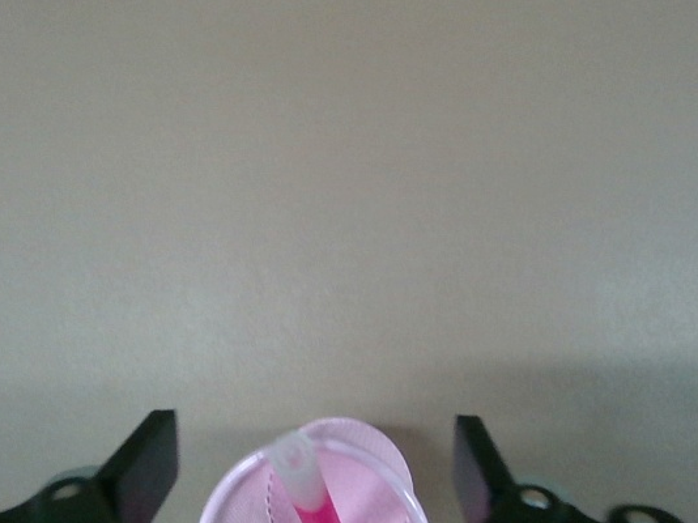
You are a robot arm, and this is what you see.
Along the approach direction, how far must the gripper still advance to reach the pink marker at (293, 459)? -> Only counting the approach direction, the pink marker at (293, 459) is forward of the fingertip plane by 0.018 meters.
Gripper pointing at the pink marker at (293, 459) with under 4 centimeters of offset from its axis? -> yes
